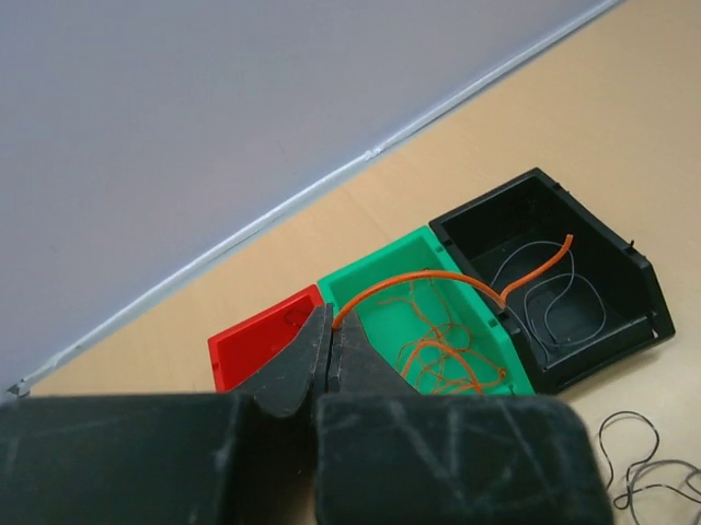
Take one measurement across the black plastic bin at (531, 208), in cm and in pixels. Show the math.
True size ~ 17.7 cm
Edges: (502, 186), (614, 360)
Size in the image = sqrt((614 - 502)**2 + (360 - 186)**2) = 207 px
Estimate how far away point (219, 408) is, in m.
0.03
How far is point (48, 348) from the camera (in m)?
0.59
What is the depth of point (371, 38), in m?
0.53
